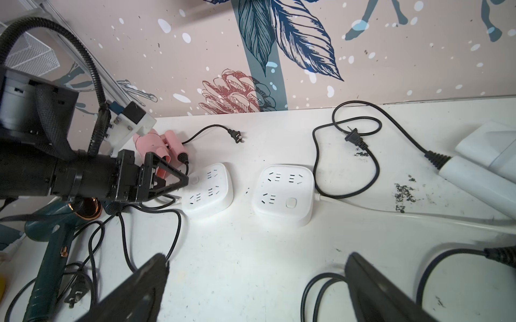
Q1. Relative to where the hand is now, is the black plug seen at (x=353, y=138) left or right?
A1. Right

Q2. Would the gripper still be short of the black plug seen at (x=353, y=138) after advancing 39 centimeters in the direction it points? Yes or no?
A2. No

Q3. Guess how far the white power strip seen at (x=207, y=198) is from the lens. Answer in centimeters.
A3. About 33.8 centimeters

Q4. Should the TCP slide left or right to align with the white power strip seen at (x=207, y=198)?
A4. Left

